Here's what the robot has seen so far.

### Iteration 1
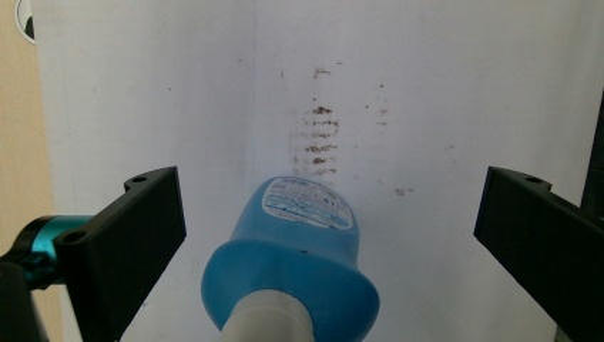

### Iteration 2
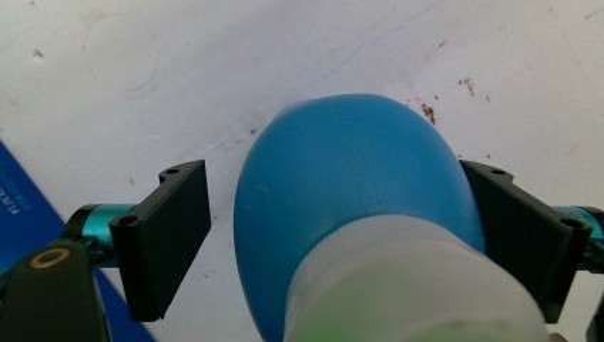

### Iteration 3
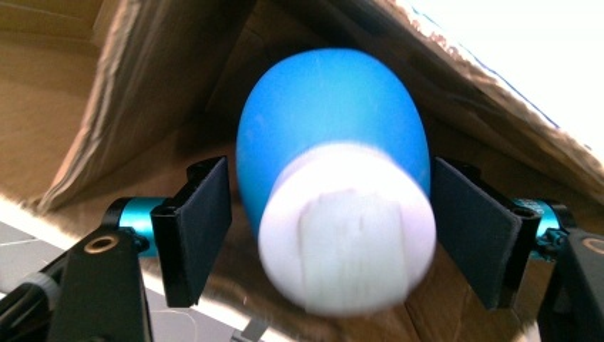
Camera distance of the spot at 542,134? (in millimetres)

Roughly 81 millimetres.

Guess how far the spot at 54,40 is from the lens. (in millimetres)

Roughly 187 millimetres.

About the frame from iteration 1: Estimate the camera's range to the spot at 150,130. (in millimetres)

Roughly 284 millimetres.

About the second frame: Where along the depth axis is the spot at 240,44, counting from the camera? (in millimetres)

Roughly 203 millimetres.

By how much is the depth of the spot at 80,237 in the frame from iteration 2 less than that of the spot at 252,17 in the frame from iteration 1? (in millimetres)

187 millimetres.

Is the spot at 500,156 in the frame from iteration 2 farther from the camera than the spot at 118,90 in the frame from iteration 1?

No.

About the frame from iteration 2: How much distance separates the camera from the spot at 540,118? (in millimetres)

Roughly 219 millimetres.

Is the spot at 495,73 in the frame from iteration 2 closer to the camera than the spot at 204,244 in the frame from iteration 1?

Yes.

